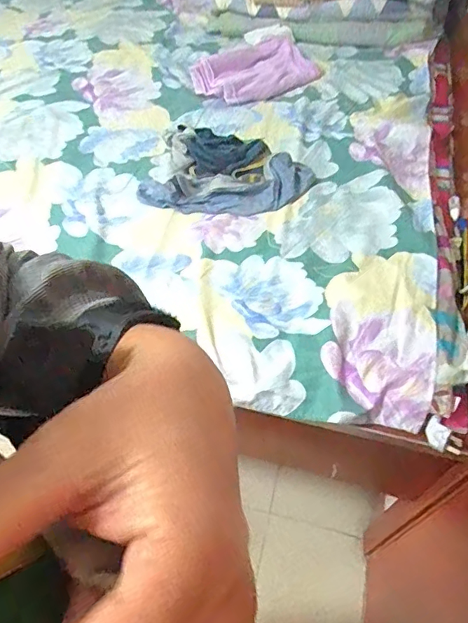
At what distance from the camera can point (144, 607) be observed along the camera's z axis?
9.5 cm

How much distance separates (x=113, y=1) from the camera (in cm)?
157.4

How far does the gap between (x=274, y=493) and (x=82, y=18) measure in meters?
1.57

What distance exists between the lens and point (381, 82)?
1349mm

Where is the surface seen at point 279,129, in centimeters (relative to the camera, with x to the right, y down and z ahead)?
(11.3, -45.7, 118.9)

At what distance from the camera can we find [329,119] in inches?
48.64

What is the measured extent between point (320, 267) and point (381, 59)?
889 millimetres

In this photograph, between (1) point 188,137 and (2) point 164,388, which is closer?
(2) point 164,388

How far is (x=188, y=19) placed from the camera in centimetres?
155.8

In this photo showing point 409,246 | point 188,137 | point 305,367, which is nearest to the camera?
point 305,367

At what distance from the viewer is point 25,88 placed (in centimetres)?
129.8

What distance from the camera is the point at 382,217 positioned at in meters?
0.98

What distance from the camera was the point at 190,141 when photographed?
104.5 cm

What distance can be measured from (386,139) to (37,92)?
0.93 metres

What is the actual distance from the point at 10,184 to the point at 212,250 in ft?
1.61

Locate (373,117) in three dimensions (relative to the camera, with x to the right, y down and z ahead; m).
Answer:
(0.362, -0.506, 1.236)

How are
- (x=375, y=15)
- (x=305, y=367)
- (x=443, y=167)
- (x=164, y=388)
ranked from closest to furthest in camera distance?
(x=164, y=388) < (x=305, y=367) < (x=443, y=167) < (x=375, y=15)

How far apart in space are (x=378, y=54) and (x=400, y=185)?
62.6 cm

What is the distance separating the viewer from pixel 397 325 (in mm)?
808

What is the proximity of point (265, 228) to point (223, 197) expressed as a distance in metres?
0.12

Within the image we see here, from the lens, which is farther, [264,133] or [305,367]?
[264,133]

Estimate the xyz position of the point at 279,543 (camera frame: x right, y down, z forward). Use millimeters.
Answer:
(120, 615, 1256)
